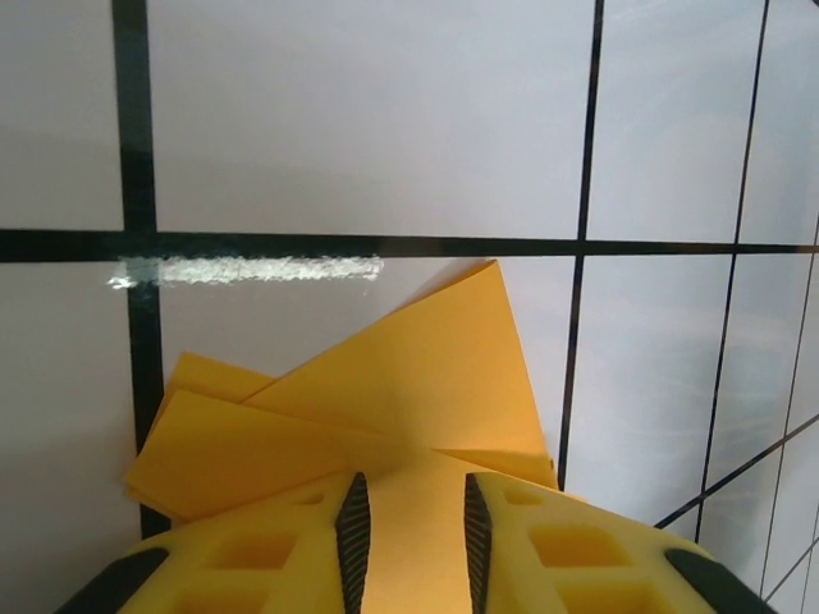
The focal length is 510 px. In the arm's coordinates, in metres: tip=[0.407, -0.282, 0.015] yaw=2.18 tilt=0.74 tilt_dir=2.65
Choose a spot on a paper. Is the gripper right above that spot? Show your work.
Paper: pixel (416, 403)
Spot straight below the gripper: (393, 481)
Offset right in the picture: about 0.005 m
Offset up in the picture: about 0.015 m
Picture right, in the arm's axes = (cos(yaw), sin(yaw)) = (cos(2.18), sin(2.18)) = (-0.572, 0.820)
Picture up, in the arm's axes = (-sin(yaw), cos(yaw)) = (-0.820, -0.572)
Move = offset right * picture right + offset up * picture up = 0.005 * (-0.572, 0.820) + 0.015 * (-0.820, -0.572) = (-0.015, -0.004) m
Goal = tip + move = (0.407, -0.282) + (-0.015, -0.004) = (0.392, -0.286) m
Distance to move = sqrt((-0.015)^2 + (-0.004)^2) = 0.016 m
Lined up (within 0.02 m)? 0.016 < 0.02, so yes
